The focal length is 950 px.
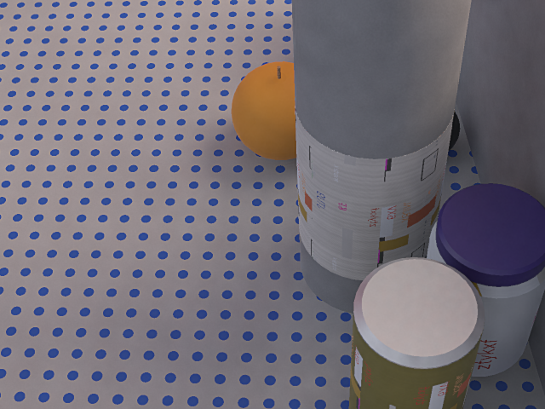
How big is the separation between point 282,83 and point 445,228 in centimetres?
19.4

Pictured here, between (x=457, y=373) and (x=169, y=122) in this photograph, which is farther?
(x=169, y=122)

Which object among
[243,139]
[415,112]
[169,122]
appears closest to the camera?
[415,112]

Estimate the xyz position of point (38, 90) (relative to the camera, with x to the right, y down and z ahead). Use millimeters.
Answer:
(-190, -93, 768)

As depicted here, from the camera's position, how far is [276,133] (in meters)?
0.67

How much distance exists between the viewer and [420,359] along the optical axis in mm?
467

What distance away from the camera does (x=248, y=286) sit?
0.64m

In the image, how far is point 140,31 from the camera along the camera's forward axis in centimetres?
80.7

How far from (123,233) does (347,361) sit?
0.19 meters

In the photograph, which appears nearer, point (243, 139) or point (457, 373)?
point (457, 373)

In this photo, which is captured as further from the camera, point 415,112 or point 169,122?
point 169,122

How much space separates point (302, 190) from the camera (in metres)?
0.57

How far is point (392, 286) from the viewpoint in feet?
1.62

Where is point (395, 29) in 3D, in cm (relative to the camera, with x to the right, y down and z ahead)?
(5.6, -8.0, 43.9)

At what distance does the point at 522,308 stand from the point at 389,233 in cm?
8.5

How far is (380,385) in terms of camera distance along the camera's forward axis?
49.6 centimetres

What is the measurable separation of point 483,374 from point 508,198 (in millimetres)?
118

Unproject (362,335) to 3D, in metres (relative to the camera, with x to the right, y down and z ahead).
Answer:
(0.045, 0.066, 0.480)

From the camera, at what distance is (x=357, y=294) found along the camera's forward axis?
495mm

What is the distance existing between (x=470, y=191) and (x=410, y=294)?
0.274 ft

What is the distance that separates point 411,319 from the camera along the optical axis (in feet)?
1.58

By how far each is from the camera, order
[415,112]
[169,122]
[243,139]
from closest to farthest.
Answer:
[415,112] → [243,139] → [169,122]

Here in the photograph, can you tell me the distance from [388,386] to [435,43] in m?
0.17
